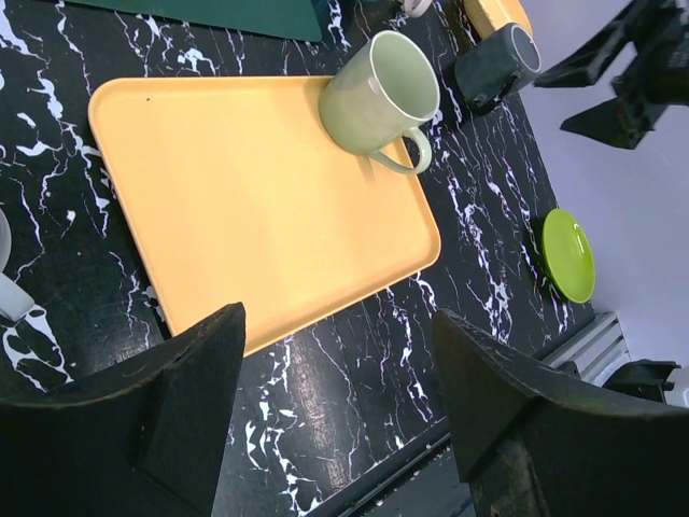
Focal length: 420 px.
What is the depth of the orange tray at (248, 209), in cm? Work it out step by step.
Actual size ~ 22.3 cm
Edges: (224, 78), (319, 319)
Size in pixels = sqrt((319 - 224)**2 + (319 - 78)**2) = 259 px
Depth = focal length * actual size / size in pixels = 420 * 22.3 / 259 = 36.2 cm
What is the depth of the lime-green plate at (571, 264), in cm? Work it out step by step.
Actual size ~ 15.1 cm
Edges: (556, 209), (580, 303)
Size in pixels = sqrt((580 - 556)**2 + (303 - 209)**2) = 97 px
Depth = focal length * actual size / size in pixels = 420 * 15.1 / 97 = 65.4 cm
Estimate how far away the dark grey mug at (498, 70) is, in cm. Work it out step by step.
Actual size ~ 8.2 cm
Edges: (479, 43), (514, 92)
Size in pixels = sqrt((514 - 479)**2 + (92 - 43)**2) = 60 px
Depth = focal length * actual size / size in pixels = 420 * 8.2 / 60 = 57.4 cm
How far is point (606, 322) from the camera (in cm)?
71.8
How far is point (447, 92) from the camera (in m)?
0.582
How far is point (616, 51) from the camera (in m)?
0.394
